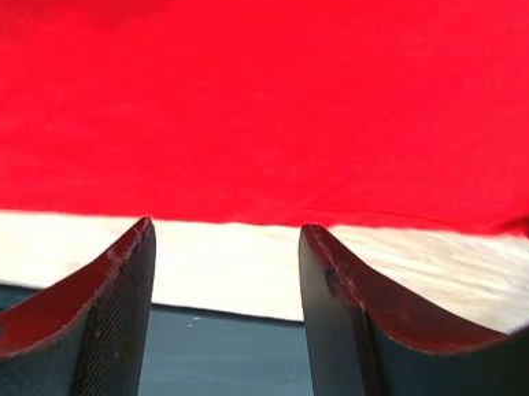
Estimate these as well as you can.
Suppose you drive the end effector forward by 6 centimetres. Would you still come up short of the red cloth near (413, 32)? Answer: Yes.
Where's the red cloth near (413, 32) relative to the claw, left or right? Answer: Right.
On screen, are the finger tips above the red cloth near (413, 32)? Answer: No.
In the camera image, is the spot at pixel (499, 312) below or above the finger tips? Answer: Below.
